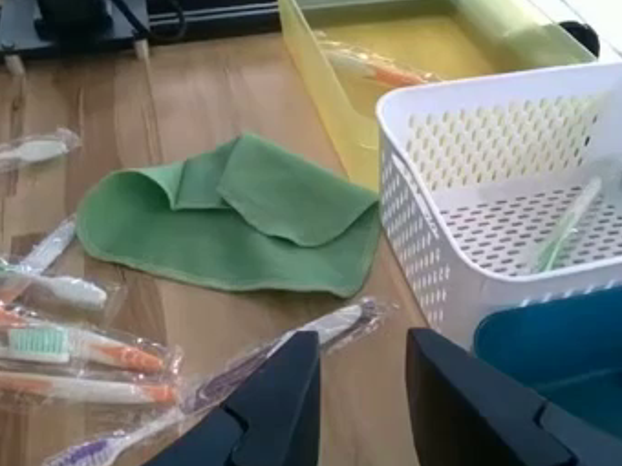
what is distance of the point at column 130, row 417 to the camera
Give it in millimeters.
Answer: Approximately 283 mm
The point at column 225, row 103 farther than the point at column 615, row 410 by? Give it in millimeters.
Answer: Approximately 184 mm
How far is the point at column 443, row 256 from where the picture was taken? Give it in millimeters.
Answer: Approximately 273 mm
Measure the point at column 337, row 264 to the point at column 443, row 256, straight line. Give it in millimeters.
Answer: Approximately 93 mm
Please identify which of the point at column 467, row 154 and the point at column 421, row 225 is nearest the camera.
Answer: The point at column 421, row 225
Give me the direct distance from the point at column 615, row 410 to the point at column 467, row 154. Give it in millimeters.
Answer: Approximately 169 mm
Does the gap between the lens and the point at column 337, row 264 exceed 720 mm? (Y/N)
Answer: N
